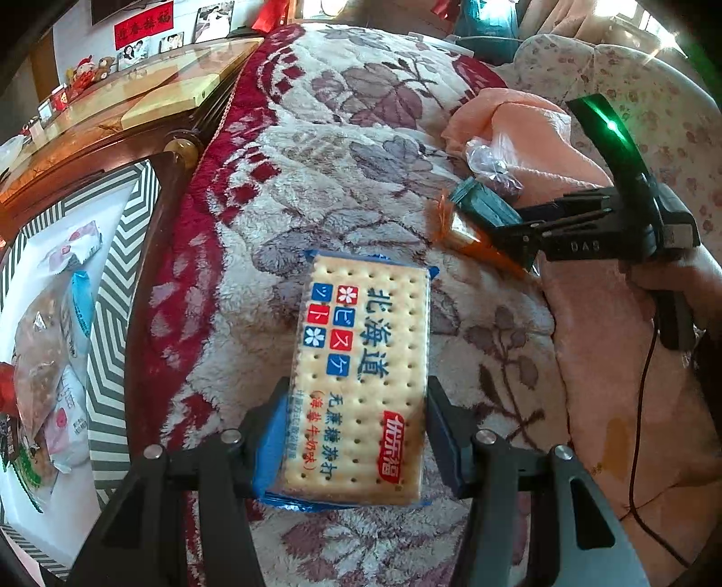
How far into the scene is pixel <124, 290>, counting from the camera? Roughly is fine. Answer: The camera is 134 mm from pixel <124, 290>.
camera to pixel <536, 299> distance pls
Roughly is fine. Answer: That's 223 mm.
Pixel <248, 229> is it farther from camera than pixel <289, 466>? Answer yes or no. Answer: Yes.
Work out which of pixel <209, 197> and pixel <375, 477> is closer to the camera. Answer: The closer one is pixel <375, 477>.
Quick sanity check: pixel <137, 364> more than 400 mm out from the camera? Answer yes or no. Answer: No.
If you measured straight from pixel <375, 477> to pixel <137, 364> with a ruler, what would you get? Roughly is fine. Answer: Approximately 166 mm.
